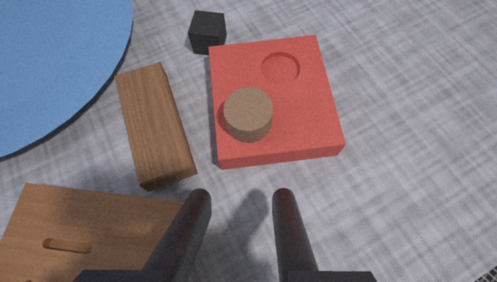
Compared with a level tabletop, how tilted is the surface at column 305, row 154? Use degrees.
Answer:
90
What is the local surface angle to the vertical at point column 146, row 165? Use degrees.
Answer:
90
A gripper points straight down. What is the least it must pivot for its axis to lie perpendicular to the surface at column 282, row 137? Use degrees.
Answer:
0
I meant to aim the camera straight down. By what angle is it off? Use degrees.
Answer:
23
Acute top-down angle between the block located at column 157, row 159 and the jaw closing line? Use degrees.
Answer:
69
